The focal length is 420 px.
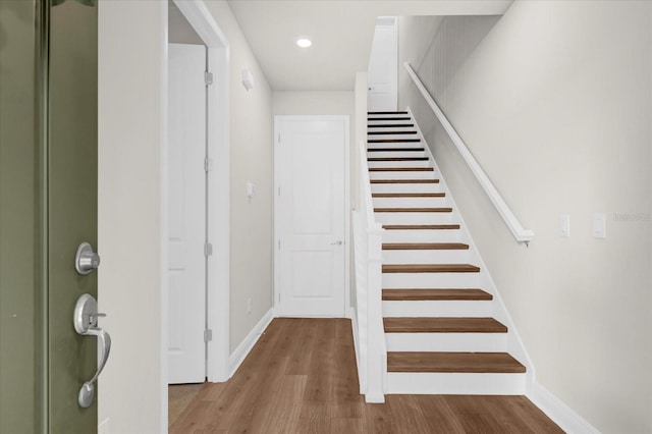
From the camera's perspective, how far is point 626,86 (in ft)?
5.87

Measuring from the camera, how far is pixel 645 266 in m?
1.68

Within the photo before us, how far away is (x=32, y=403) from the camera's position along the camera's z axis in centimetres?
60

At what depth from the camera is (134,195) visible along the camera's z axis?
1577 mm

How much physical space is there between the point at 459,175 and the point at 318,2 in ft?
6.64

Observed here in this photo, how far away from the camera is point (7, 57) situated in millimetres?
560

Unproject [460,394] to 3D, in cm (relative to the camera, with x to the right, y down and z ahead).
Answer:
(85, 111, 261)

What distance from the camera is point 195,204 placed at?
2.80 metres

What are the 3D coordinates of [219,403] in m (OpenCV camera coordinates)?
(-0.63, 1.11, 2.48)

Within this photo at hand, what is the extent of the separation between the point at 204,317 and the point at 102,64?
1.85 m

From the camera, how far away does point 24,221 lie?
0.59 meters

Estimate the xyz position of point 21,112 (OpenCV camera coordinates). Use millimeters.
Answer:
(-425, -146, 582)

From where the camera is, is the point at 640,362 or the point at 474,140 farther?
the point at 474,140

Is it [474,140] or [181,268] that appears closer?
[181,268]

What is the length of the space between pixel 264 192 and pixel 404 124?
2.60 metres

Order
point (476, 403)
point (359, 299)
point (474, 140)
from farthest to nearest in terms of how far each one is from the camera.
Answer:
point (474, 140), point (359, 299), point (476, 403)

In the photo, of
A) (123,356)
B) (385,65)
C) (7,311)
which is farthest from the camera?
(385,65)

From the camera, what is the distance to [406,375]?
2.63m

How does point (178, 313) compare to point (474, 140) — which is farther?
point (474, 140)

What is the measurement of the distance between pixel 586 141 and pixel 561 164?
9.0 inches

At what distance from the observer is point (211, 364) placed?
281 cm

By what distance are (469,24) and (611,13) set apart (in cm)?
204

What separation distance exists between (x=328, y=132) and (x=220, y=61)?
2208 mm
